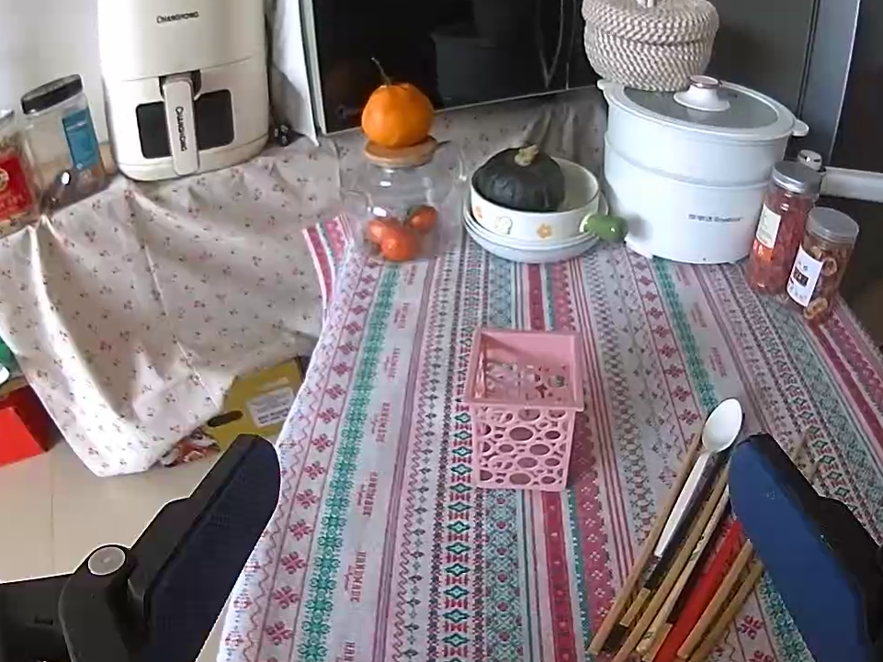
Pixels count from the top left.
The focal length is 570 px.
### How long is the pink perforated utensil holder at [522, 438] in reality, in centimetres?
about 12.0 cm

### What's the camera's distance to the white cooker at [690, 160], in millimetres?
about 574 mm

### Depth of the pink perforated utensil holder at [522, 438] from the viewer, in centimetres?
about 38.0 cm

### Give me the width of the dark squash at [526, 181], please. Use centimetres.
about 10.4 cm

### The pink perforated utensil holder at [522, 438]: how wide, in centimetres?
about 7.0 cm

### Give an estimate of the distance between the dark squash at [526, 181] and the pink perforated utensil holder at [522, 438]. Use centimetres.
about 33.2 cm

